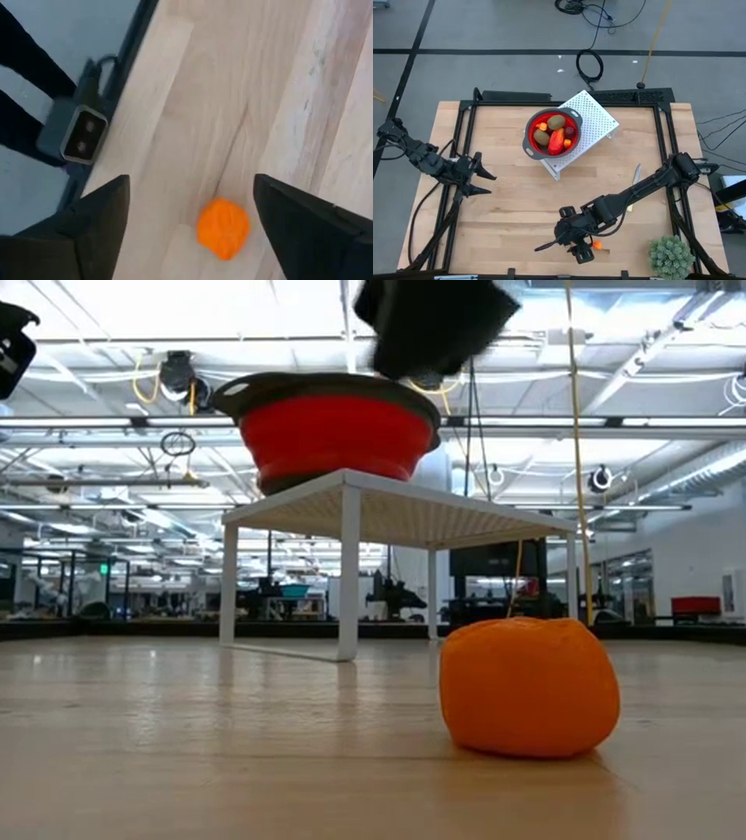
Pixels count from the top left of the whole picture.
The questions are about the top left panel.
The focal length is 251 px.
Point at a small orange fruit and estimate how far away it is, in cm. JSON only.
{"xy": [224, 228], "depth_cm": 17.2}
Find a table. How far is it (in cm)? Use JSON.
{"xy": [305, 93], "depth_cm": 20.2}
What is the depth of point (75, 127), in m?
0.190
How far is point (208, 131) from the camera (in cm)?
21.4
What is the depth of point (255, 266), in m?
0.190
